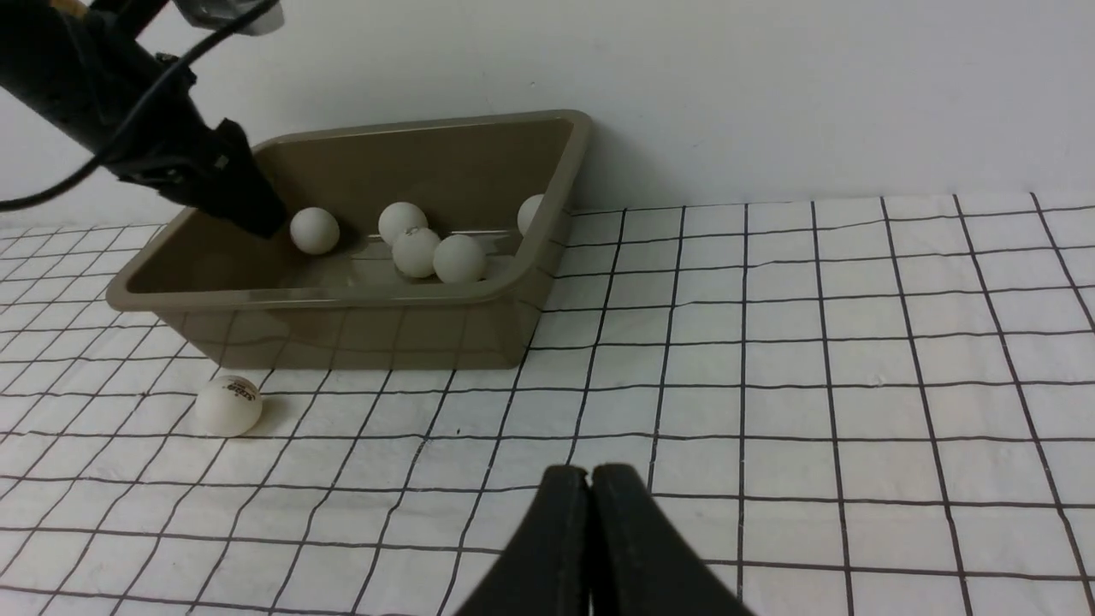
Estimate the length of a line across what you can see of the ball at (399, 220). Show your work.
True size ≈ 3.7 cm
Edges: (379, 231), (419, 210)
Size in pixels = √((419 − 379)² + (231 − 210)²) = 45 px
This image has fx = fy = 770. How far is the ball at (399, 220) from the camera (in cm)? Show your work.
Distance = focal length × true size / size in pixels = 770 × 3.7 / 45 = 63.3 cm
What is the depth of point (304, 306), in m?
0.467
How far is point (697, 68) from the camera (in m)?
0.548
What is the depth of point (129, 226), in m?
0.821
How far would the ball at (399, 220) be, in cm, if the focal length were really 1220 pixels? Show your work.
Distance = focal length × true size / size in pixels = 1220 × 3.7 / 45 = 100.3 cm
